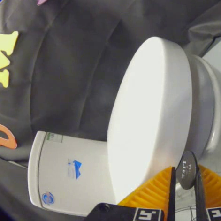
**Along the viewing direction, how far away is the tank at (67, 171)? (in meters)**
About 0.488 meters

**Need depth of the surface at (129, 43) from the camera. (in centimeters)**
About 82.7 centimeters

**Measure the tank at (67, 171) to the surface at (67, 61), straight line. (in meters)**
About 0.672 meters

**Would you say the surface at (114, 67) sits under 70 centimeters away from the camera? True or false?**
False

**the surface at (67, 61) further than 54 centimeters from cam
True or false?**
True

